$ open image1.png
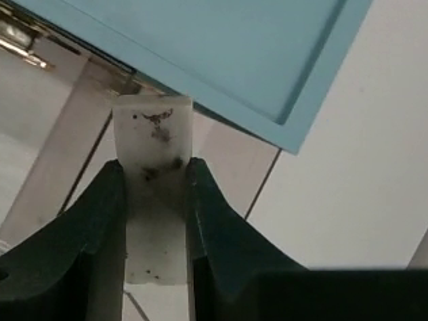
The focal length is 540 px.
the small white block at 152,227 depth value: 14.6 cm
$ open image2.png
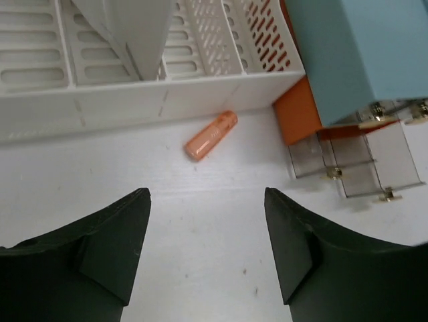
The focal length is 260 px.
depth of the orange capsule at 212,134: 32.4 cm
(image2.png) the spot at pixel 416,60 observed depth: 27.8 cm
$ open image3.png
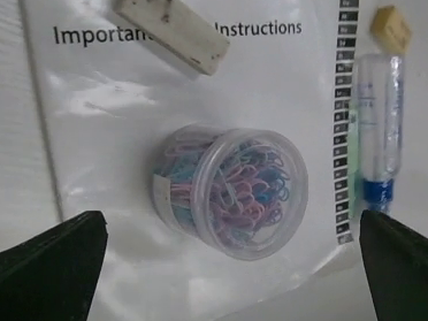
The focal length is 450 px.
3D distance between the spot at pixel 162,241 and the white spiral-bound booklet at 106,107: 7.6 cm
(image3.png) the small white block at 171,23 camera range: 21.6 cm
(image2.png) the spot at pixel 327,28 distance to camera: 27.3 cm
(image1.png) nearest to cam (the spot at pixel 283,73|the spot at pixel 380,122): the spot at pixel 283,73
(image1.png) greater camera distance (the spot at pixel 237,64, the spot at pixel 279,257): the spot at pixel 237,64
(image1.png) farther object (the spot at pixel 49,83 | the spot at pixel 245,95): the spot at pixel 49,83
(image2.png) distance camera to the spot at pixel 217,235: 30.9 cm
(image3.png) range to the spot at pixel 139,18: 20.9 cm
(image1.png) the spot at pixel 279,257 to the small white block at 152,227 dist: 6.9 cm
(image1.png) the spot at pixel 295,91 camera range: 22.5 cm
